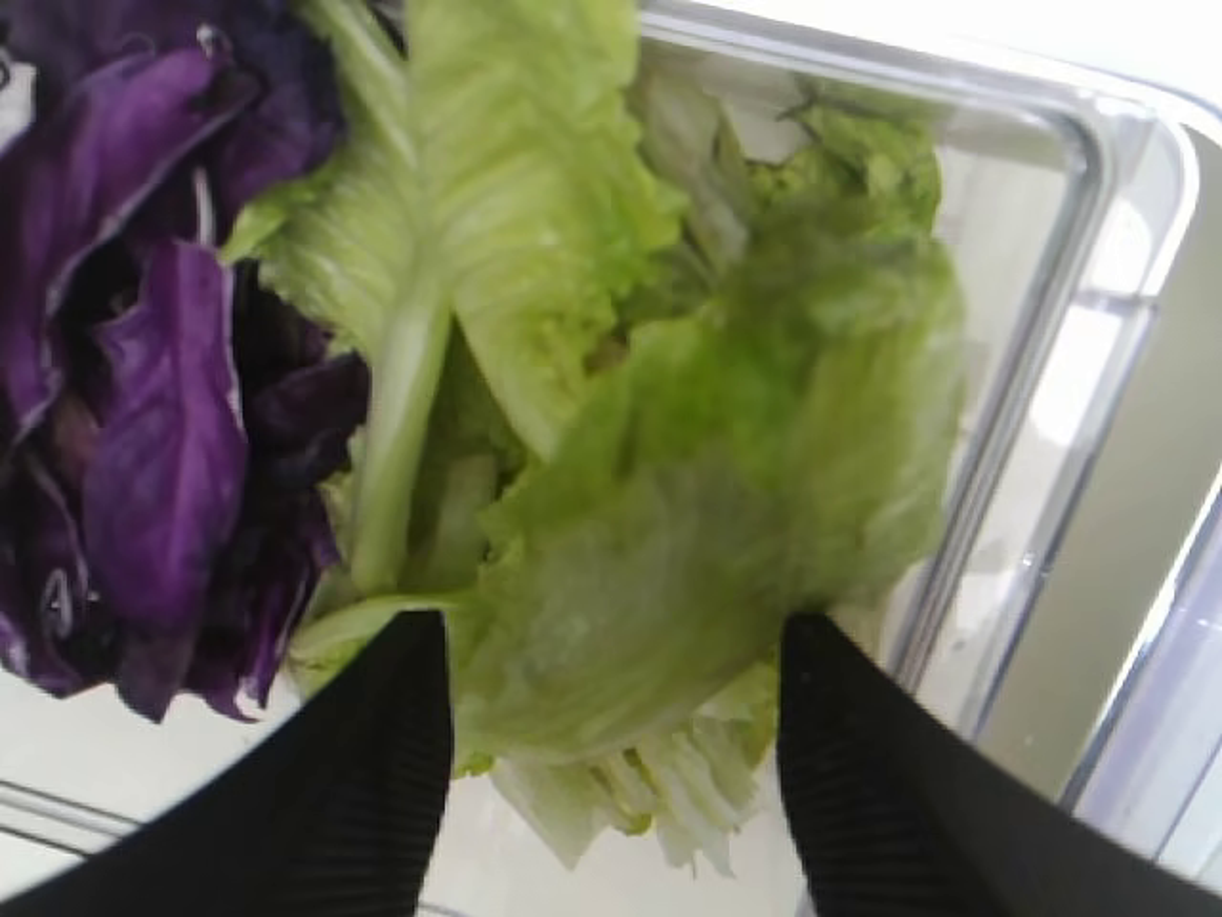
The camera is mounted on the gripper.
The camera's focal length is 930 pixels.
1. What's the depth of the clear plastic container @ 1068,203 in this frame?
In camera coordinates, the clear plastic container @ 1068,203 has a depth of 100 mm.
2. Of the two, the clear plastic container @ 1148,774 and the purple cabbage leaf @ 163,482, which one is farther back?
For the clear plastic container @ 1148,774 versus the purple cabbage leaf @ 163,482, the deeper object is the clear plastic container.
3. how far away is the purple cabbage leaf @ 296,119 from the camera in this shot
The camera is separated from the purple cabbage leaf @ 296,119 by 127 mm.
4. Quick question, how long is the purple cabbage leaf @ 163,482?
In real life, the purple cabbage leaf @ 163,482 is about 61 mm long.
